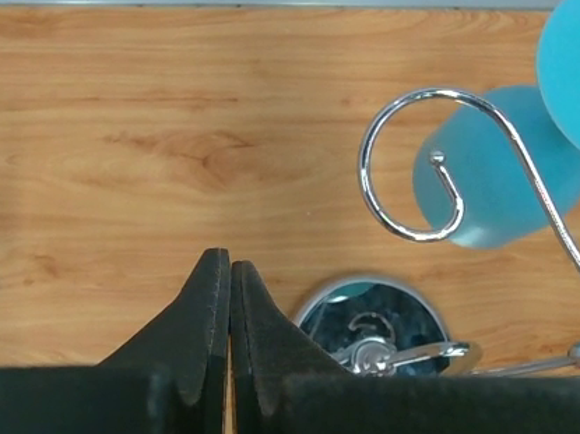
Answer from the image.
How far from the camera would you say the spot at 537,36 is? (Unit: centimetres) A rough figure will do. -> 62 cm
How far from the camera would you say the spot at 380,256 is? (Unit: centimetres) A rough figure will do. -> 54 cm
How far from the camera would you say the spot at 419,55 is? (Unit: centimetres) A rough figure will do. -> 59 cm
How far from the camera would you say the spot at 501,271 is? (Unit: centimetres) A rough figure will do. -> 55 cm
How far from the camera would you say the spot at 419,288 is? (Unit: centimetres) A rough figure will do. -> 54 cm
